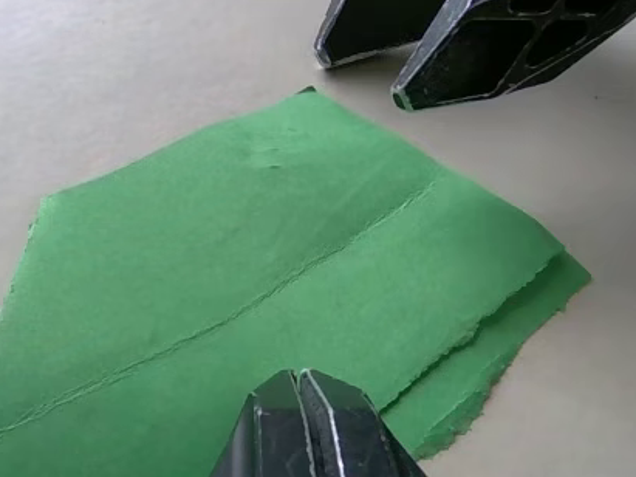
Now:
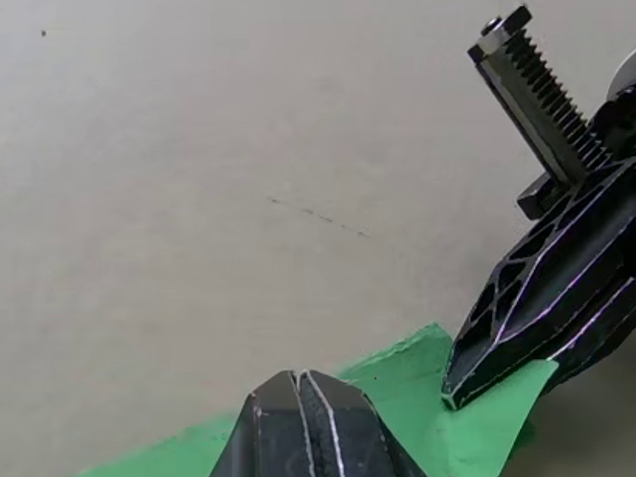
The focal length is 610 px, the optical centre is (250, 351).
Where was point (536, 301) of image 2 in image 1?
moved
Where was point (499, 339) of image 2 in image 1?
moved
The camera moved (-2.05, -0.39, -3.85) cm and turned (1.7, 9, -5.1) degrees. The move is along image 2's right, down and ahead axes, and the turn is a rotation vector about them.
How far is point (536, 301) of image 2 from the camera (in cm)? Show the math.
Same point in image 1: it moved, so can't triangulate
Depth by eye ≈ 14.3 cm
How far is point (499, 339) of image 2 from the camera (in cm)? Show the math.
Same point in image 1: it moved, so can't triangulate
Depth by eye ≈ 14.3 cm
